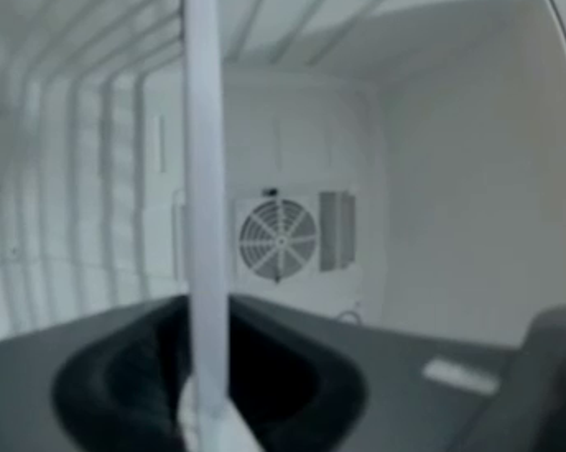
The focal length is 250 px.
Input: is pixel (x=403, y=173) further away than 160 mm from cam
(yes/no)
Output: yes
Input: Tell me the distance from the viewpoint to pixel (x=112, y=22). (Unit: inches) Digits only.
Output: 4.0
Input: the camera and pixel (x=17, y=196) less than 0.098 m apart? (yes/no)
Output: no
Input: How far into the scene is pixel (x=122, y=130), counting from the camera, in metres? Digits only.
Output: 0.179
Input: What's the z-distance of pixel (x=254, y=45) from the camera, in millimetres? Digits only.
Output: 170
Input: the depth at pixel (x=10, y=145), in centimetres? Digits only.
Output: 11.4
